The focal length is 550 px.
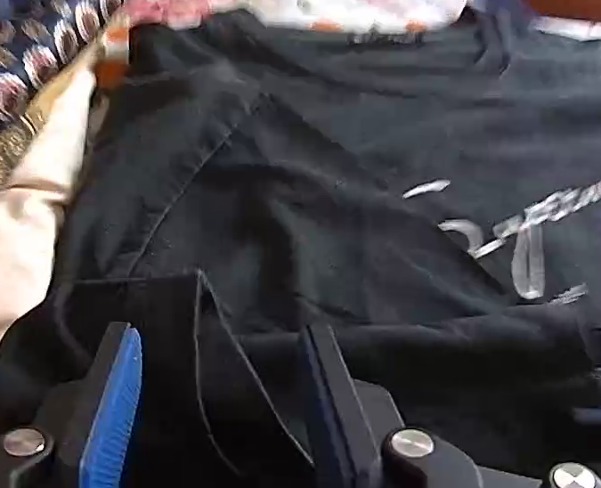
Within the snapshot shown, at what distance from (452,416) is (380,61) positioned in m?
0.206

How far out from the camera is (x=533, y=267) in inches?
8.35

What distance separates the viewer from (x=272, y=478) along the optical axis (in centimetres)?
12.9

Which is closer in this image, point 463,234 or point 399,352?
point 399,352

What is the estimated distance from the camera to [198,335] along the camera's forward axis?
13.5cm

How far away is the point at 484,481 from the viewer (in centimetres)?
7.9

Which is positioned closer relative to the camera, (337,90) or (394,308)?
(394,308)

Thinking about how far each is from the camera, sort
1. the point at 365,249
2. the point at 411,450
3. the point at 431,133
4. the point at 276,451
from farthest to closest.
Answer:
the point at 431,133
the point at 365,249
the point at 276,451
the point at 411,450

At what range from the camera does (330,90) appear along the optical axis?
0.269 meters

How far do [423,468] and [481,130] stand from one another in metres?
0.224

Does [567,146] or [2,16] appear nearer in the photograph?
[2,16]

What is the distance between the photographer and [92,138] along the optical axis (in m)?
0.211

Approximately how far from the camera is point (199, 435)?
0.126 meters

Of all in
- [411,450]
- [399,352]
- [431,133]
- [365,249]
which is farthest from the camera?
[431,133]

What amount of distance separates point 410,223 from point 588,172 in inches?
5.00

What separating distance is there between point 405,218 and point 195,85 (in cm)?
10.6

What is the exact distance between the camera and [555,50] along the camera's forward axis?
356mm

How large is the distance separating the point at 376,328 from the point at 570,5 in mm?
1672

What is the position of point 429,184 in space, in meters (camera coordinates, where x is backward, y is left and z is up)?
(-0.232, -0.056, 0.025)

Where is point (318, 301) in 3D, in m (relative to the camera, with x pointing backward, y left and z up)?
(-0.173, -0.006, -0.018)

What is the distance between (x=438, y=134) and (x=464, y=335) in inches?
4.54

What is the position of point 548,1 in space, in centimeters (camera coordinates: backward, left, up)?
(-151.1, -81.2, 74.1)

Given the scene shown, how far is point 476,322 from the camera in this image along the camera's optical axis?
0.595 ft
